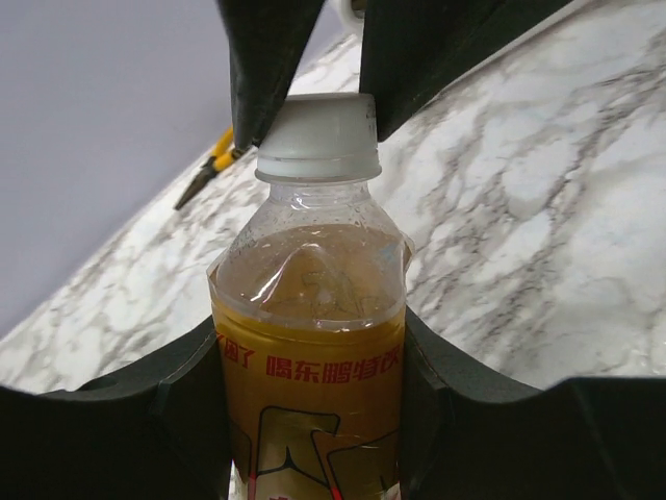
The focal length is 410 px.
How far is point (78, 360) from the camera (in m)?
0.511
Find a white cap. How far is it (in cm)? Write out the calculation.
Location: (319, 140)
Endpoints: (263, 140), (376, 135)
Span in the image = sqrt((376 - 263)**2 + (140 - 135)**2) = 113 px
True span ~ 2.7 cm
Distance from the camera = focal length * true span / span in the image = 410 * 2.7 / 113 = 9.8 cm
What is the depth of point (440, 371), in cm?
8.3
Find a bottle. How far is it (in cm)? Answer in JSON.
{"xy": [308, 281], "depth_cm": 9.3}
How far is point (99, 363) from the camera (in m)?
0.489
